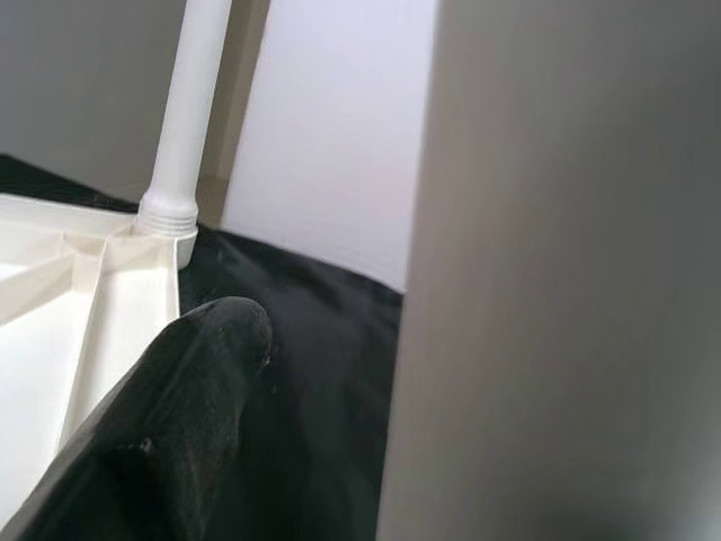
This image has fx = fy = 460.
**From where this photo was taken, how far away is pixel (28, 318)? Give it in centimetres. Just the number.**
28.3

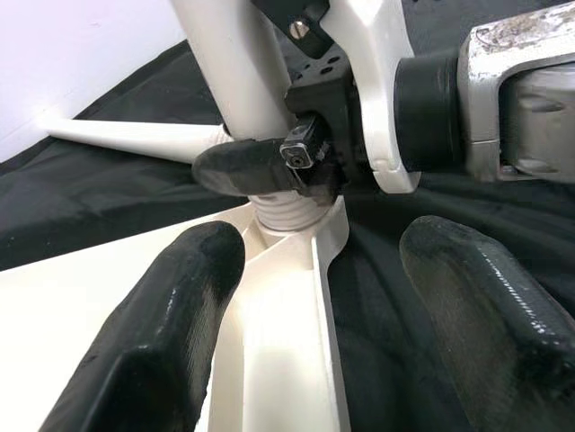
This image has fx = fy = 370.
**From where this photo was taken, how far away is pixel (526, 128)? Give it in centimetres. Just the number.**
10.3

